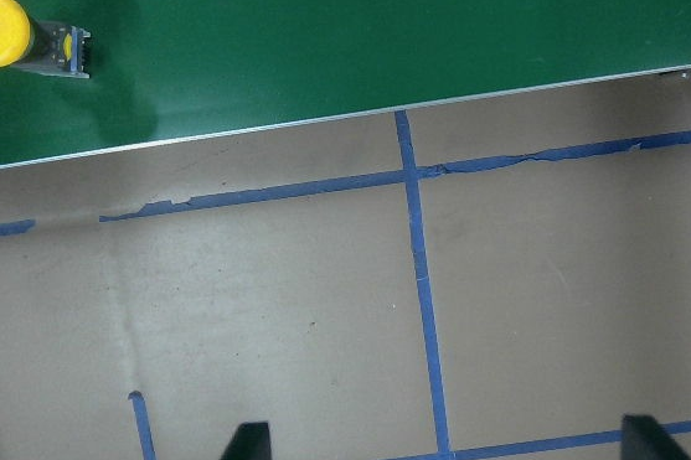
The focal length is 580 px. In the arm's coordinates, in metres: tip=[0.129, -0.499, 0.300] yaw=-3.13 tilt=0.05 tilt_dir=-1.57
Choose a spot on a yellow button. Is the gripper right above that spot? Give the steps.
Yellow button: pixel (15, 25)
Spot straight below the gripper: (415, 273)
Error right in the picture ≈ -0.215 m
Error up in the picture ≈ 0.162 m
Picture right, in the arm's axes = (cos(yaw), sin(yaw)) = (cos(-3.13), sin(-3.13)) = (-1.000, -0.012)
Picture up, in the arm's axes = (-sin(yaw), cos(yaw)) = (0.012, -1.000)
Move = error right × picture right + error up × picture up = -0.215 × (-1.000, -0.012) + 0.162 × (0.012, -1.000) = (0.217, -0.159) m
Target = tip + move = (0.129, -0.499) + (0.217, -0.159) = (0.346, -0.658) m
Distance to move = √(0.217² + (-0.159)²) = 0.269 m
Lined up (within 0.02 m)? 0.269 ≥ 0.02, so no
